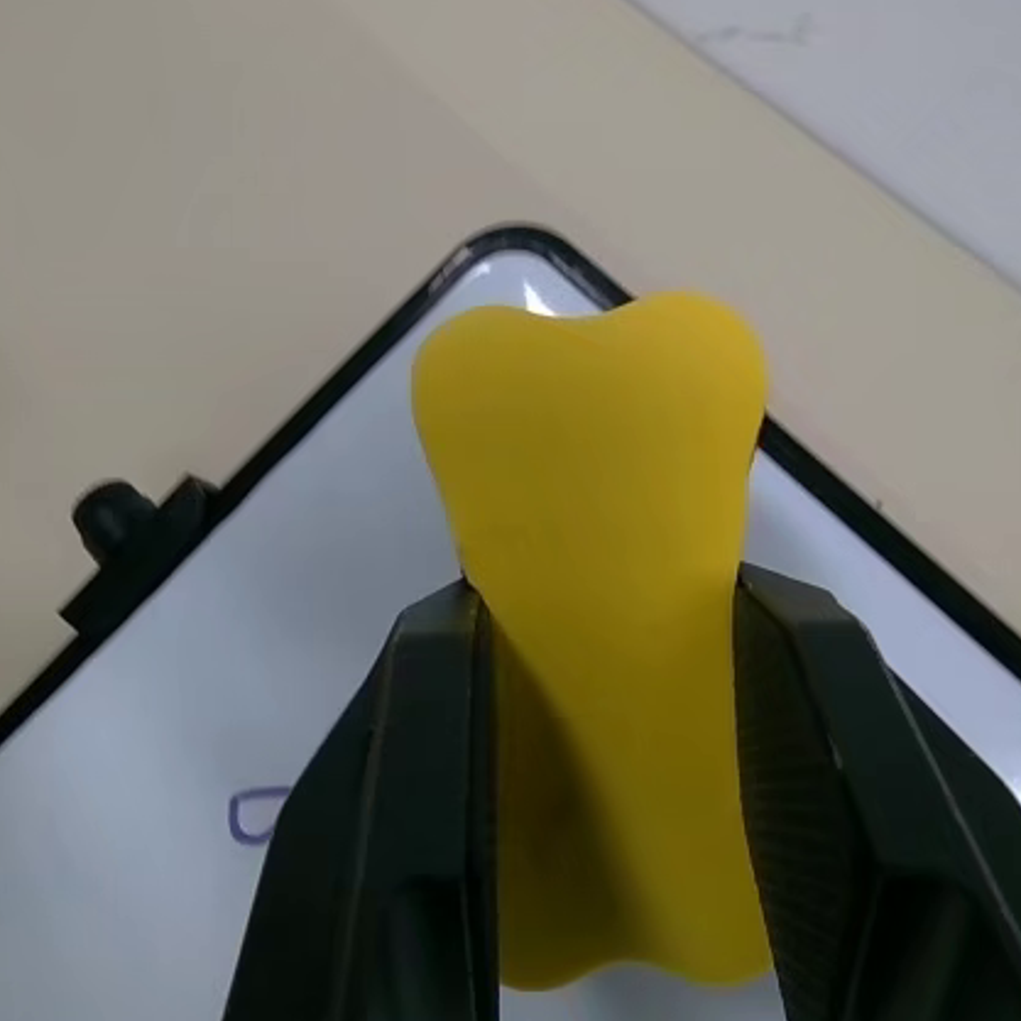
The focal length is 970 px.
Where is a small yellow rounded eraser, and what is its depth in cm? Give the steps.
Location: (601, 618)
Endpoints: (585, 317), (608, 966)
Size in the image = √((608 - 585)² + (966 - 317)²) = 649 px
Real size ≈ 6.3 cm
Depth = focal length · real size / size in the image = 970 · 6.3 / 649 = 9.4 cm
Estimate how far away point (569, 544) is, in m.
0.091
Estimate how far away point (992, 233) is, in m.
0.154
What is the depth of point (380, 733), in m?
0.071
